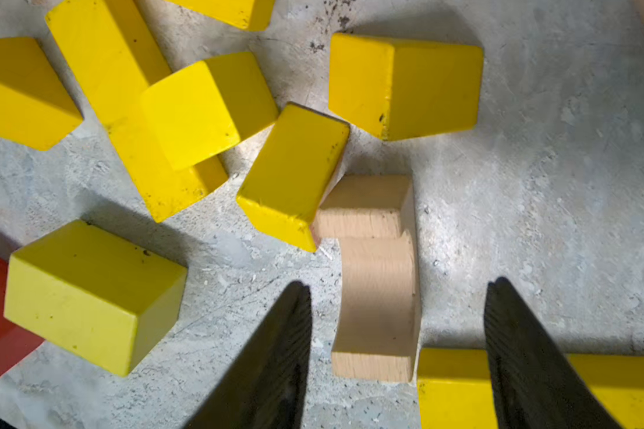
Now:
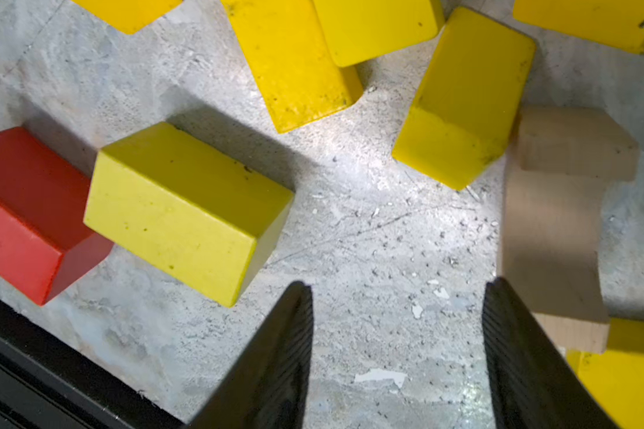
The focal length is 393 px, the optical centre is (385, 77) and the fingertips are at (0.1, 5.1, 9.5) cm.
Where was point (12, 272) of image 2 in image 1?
out of view
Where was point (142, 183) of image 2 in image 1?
[44, 278]
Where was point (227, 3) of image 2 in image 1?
[106, 124]
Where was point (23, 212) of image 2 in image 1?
out of view
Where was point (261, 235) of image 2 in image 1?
[143, 311]
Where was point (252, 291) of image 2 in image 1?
[163, 360]
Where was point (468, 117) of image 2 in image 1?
[282, 198]
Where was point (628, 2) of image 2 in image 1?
[372, 102]
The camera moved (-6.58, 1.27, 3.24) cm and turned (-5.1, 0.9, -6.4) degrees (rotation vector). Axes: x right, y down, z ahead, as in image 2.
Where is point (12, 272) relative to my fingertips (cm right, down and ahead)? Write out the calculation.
Match in image 1: out of view, so can't triangulate
Depth ≈ 14.2 cm
Right of the camera ≈ -13.5 cm
Down from the camera ≈ 6.6 cm
From the fingertips = (right, down, depth) − fingertips = (-13.5, 6.6, 14.2) − (0.1, 5.1, 9.5) = (-13.6, 1.5, 4.7) cm
Would closing now pinch that exact spot? no
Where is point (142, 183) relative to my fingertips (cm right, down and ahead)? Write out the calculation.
Match in image 1: (44, 278)
Lens distortion: small
Corrected for the turn = (44, 278) rotated by (5.1, -0.9, 6.4) degrees = (28, 200)
Disparity in x = 28 − 142 = -114 px
Pixels from centre = 28 − 385 = -357 px
Depth = (focal length × move right − pixels from centre × move ahead) / disparity = (393 × (-6.58) − (-357) × 3.24) / (-114) = (-2585.94 − (-1156.68)) / (-114) = -1429.26 / (-114) = 12.5 cm
Right of the camera ≈ -7.8 cm
Down from the camera ≈ 3.1 cm
From the fingertips = (right, down, depth) − fingertips = (-7.8, 3.1, 12.5) − (0.1, 5.1, 9.5) = (-7.9, -2.0, 3.0) cm
Would closing now pinch that exact spot? no
